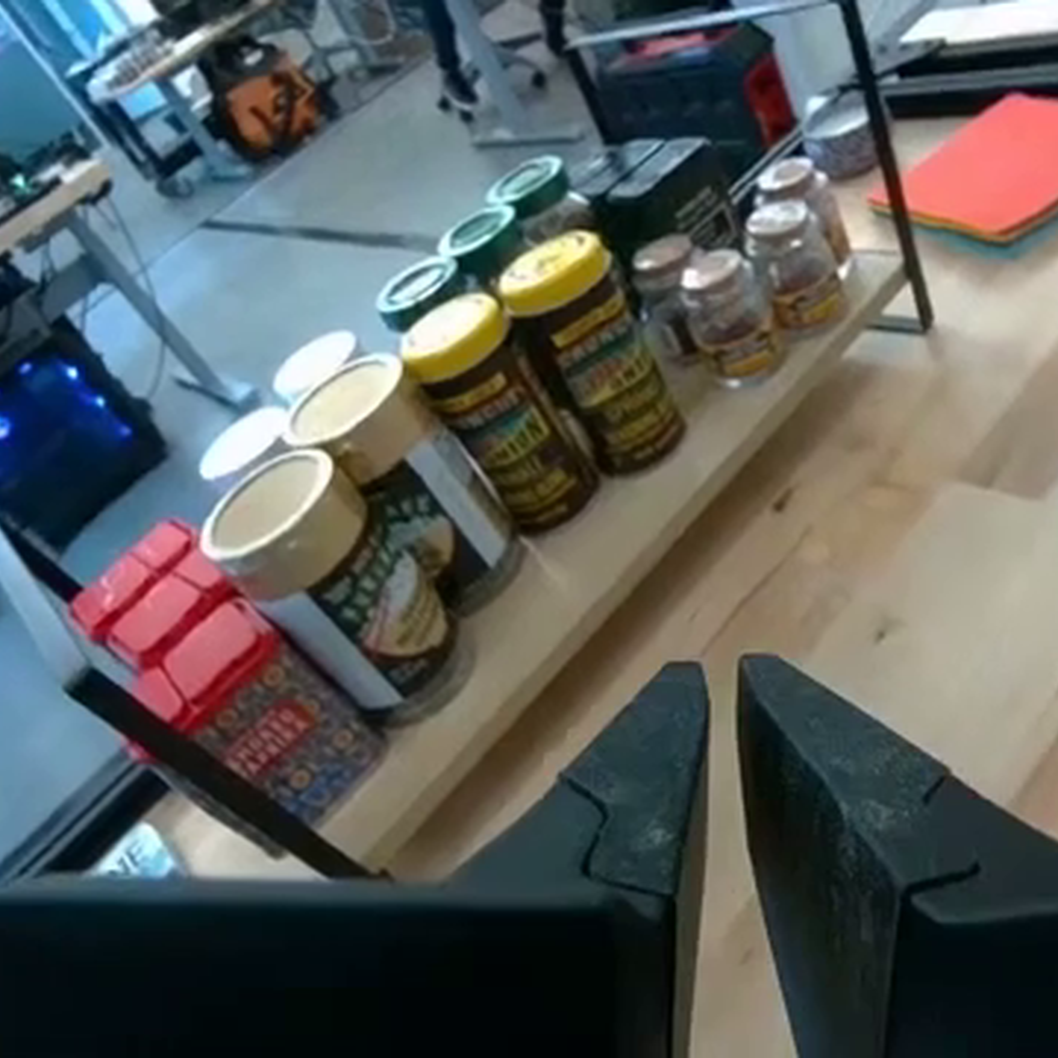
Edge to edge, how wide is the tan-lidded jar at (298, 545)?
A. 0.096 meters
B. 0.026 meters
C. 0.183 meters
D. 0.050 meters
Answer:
D
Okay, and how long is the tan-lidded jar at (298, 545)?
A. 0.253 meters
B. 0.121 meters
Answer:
B
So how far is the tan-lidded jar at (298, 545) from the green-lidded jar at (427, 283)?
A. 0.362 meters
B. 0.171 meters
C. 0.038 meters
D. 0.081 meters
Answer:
B
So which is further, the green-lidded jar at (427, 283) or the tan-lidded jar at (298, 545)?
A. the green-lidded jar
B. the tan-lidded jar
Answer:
A
